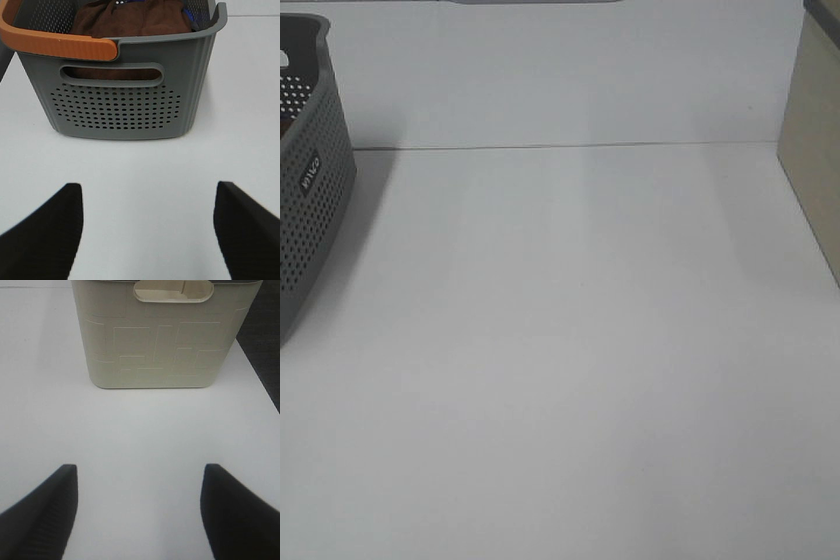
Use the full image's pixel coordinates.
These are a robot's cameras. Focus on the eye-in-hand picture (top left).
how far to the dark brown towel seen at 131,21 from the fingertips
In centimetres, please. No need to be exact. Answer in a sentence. Distance is 42 cm.
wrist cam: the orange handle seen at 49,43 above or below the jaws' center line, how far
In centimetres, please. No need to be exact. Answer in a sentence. Moving 5 cm up aligns it.
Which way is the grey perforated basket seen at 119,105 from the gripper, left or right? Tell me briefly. Looks like left.
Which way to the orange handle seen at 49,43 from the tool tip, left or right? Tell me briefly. Left!
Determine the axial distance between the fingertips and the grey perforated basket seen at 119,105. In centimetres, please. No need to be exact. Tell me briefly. 26 cm or so.
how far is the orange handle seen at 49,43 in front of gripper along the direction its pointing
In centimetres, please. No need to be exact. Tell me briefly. Around 21 cm forward.
